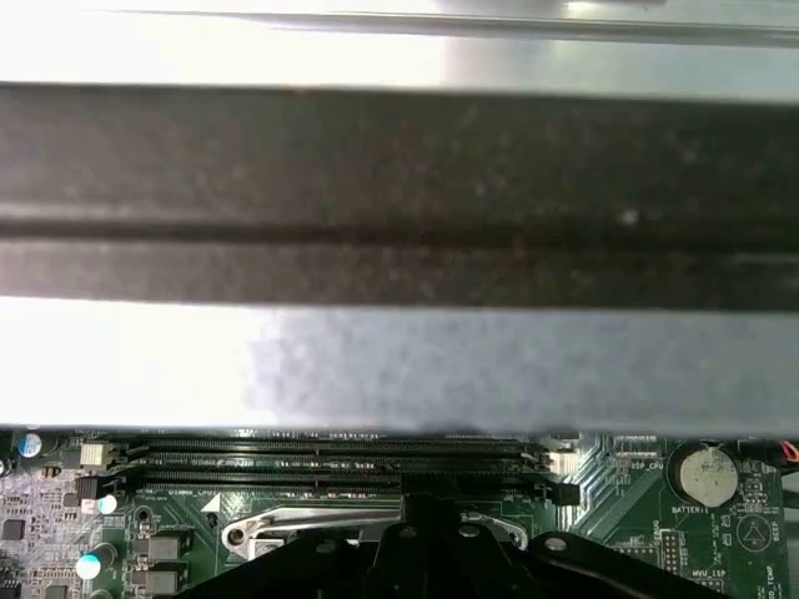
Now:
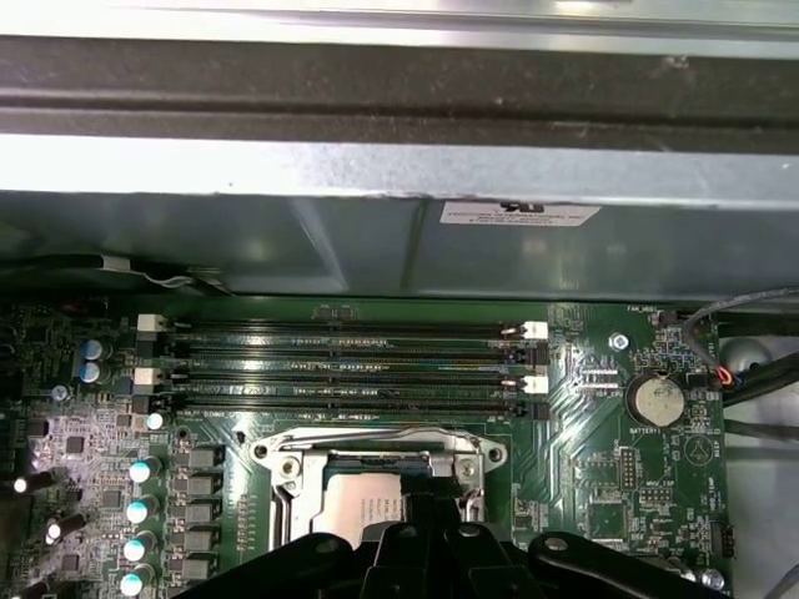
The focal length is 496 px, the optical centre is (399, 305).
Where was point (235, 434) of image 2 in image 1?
[205, 516]
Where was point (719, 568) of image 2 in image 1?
out of view
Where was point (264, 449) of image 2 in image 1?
[239, 535]
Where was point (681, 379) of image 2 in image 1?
[732, 449]
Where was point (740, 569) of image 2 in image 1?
out of view
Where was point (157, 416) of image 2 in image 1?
[111, 499]
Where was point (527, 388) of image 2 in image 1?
[553, 467]
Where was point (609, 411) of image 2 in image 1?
[648, 486]
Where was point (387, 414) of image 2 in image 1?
[386, 493]
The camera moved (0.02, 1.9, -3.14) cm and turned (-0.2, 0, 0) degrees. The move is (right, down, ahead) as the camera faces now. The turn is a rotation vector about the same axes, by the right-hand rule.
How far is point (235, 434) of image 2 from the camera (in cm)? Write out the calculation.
In image 1: (205, 516)
Lens distortion: small
Corrected for the turn = (205, 516) rotated by (0.2, 0, 0) degrees = (205, 514)
Parallax in y = 514 - 434 = 80 px
Pixels from centre = 514 - 305 = 209 px
Depth = (focal length * move down - pixels from centre * move ahead) / parallax = (496 * 1.9 - 209 * (-3.14)) / 80 = (942.4 - (-656.26)) / 80 = 1598.66 / 80 = 20.0 cm
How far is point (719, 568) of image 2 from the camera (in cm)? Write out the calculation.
In image 1: out of view, so can't triangulate
Depth ≈ 19.6 cm
